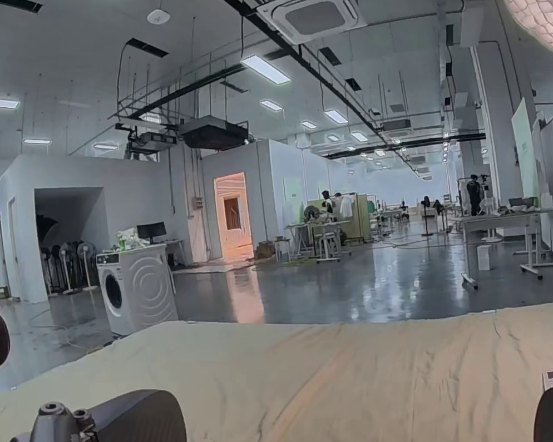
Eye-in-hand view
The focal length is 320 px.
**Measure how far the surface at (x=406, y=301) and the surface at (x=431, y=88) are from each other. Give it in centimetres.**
It's about 621.4 cm.

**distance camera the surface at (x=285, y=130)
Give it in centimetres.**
I'd estimate 815.6 cm.

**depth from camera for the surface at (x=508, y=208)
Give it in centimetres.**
It's 274.8 cm away.

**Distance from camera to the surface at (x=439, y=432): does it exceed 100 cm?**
No

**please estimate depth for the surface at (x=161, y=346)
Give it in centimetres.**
Close to 127.7 cm.

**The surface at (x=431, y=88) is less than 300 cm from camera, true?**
No

